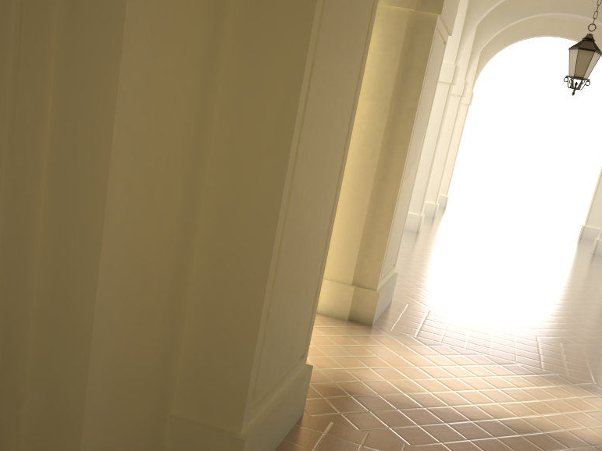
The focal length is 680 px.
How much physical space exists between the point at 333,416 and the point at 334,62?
111 inches

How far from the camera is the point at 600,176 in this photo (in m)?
22.9

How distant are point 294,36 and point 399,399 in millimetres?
3620

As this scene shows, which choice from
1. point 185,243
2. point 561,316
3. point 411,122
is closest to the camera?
point 185,243

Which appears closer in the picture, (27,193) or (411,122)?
(27,193)

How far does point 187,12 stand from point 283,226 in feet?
4.04

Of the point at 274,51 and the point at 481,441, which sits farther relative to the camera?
the point at 481,441

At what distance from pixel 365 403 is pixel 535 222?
2139cm

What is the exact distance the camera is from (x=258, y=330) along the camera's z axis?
386cm

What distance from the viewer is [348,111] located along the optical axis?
4.76 m

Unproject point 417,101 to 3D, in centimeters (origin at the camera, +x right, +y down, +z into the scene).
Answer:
(131, -138, 792)

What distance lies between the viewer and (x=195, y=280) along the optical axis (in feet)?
12.9

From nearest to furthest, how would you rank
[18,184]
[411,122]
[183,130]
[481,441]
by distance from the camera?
[18,184] < [183,130] < [481,441] < [411,122]

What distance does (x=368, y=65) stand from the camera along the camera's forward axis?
7933 mm

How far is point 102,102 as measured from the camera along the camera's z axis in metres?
2.87

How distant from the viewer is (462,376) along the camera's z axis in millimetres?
7003

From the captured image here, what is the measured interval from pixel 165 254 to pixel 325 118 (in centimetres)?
134

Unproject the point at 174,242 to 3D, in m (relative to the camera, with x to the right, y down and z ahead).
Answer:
(-0.67, 0.09, 3.63)

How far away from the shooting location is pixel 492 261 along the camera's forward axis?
14.8 meters

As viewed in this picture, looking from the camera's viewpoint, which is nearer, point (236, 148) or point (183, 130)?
point (183, 130)

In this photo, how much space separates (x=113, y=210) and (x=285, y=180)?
105 cm

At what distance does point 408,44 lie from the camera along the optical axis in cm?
788

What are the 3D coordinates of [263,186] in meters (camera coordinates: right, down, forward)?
(-0.20, -0.21, 3.77)
